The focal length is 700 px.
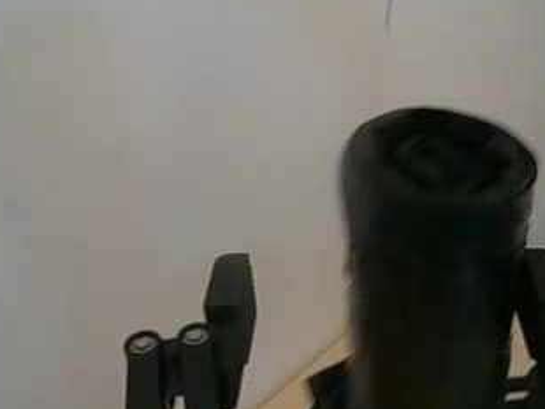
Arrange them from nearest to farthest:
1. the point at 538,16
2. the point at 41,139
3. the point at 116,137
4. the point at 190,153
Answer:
1. the point at 41,139
2. the point at 116,137
3. the point at 190,153
4. the point at 538,16

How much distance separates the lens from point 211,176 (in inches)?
15.46

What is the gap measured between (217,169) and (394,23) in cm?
17.1

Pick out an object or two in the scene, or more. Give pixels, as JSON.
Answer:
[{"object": "garbage bag", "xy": [429, 243]}]

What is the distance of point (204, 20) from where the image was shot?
14.16 inches

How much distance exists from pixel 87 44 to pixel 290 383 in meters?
0.282

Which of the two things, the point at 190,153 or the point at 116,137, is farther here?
the point at 190,153

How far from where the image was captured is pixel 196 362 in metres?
0.148

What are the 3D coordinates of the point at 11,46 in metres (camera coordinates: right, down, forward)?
(-0.104, -0.064, 0.298)

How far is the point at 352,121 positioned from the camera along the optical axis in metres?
0.467

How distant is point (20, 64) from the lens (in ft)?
0.990

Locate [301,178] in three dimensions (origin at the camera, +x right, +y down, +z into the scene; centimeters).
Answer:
(1.9, -1.7, 44.6)

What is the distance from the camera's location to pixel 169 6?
344 millimetres

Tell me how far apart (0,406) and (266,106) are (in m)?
0.206

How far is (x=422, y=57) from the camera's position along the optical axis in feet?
1.655

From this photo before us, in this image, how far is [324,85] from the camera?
1.430 feet

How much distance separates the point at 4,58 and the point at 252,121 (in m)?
0.144

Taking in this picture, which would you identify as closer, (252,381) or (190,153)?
(190,153)
